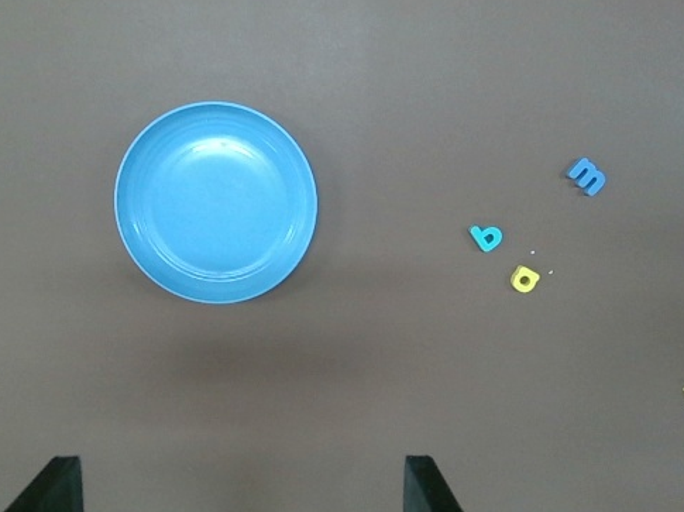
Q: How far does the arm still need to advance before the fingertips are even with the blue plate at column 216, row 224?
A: 39.9 centimeters.
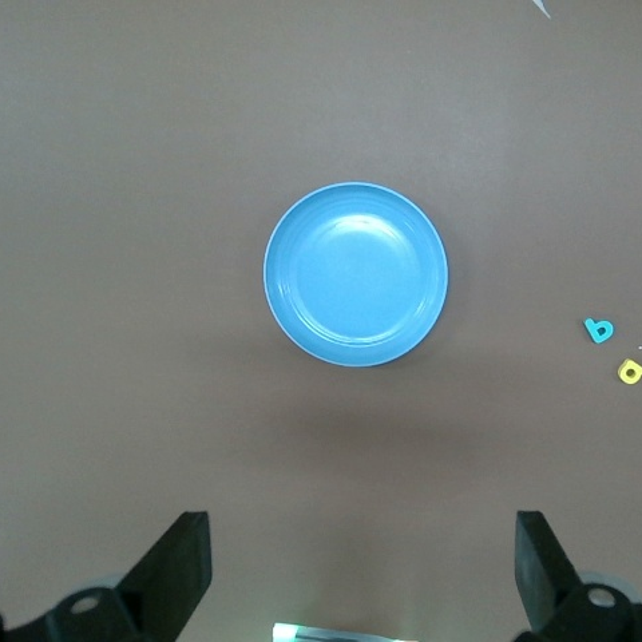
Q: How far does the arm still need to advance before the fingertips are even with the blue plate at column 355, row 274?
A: 41.9 centimeters.
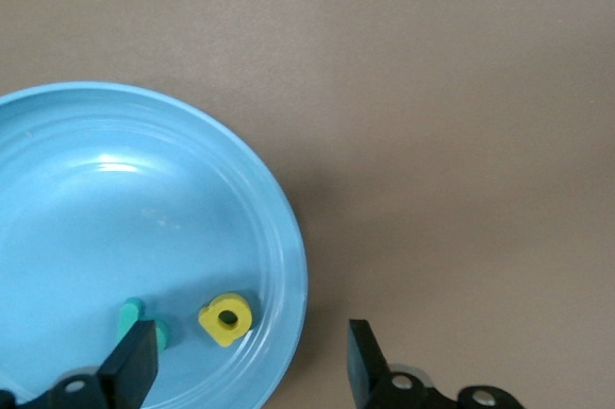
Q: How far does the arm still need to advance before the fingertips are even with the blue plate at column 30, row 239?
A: 4.4 centimeters.
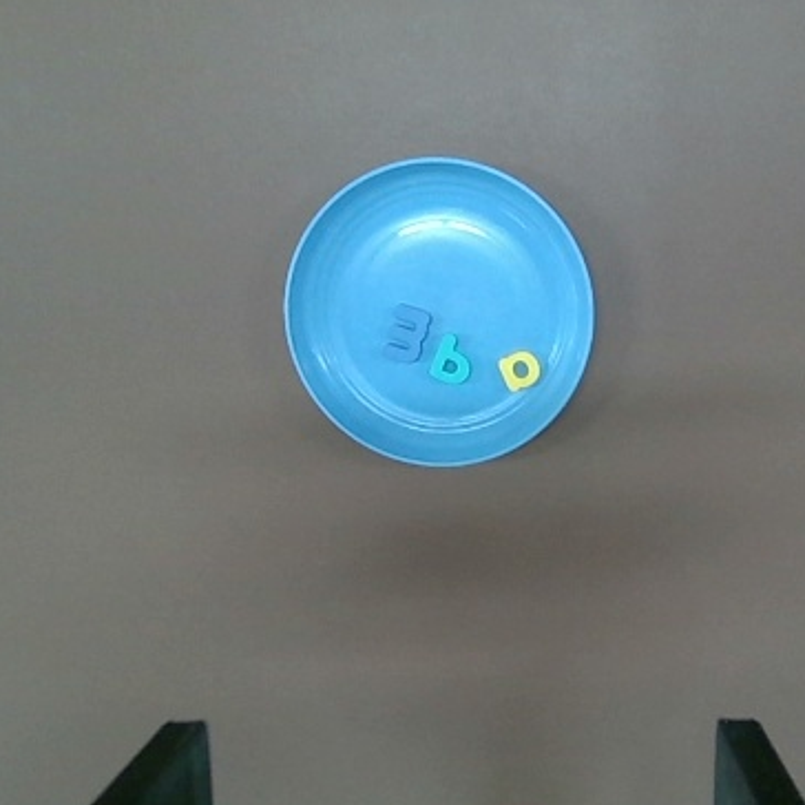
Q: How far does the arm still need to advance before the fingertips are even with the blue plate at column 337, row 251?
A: 40.1 centimeters.
